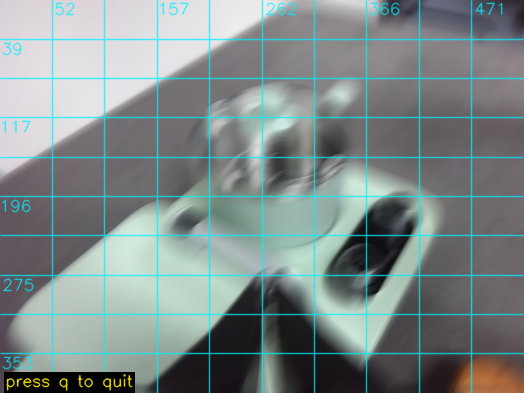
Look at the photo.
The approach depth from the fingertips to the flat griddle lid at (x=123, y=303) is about 14.5 cm.
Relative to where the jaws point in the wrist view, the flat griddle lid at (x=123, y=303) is 12.0 cm down.
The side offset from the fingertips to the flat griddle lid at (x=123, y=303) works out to 12.0 cm to the left.
